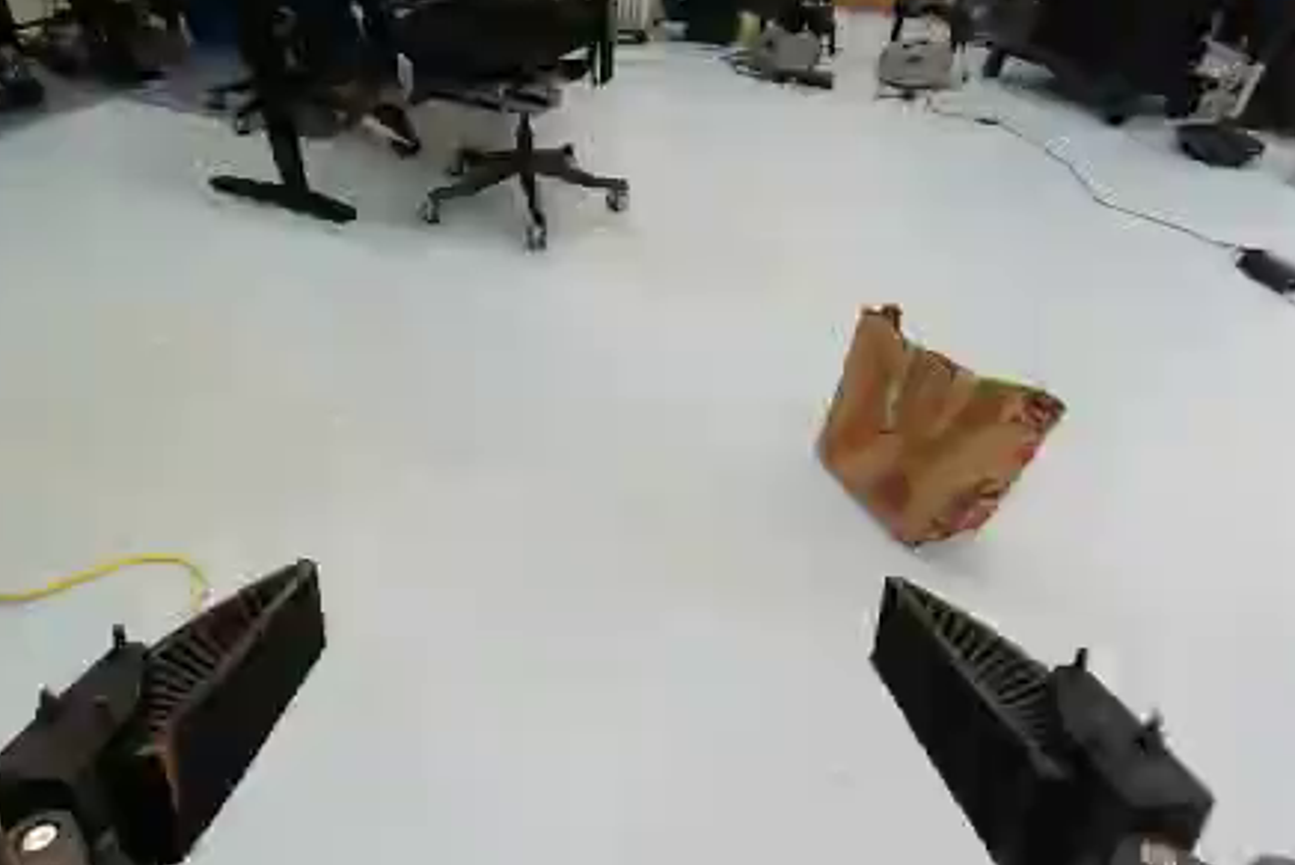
Give your best guess for how wide the creased brown paper bag is. (in metres) No need to be exact.
0.3
Quick one: depth of the creased brown paper bag in metres? No need to be exact.
1.2
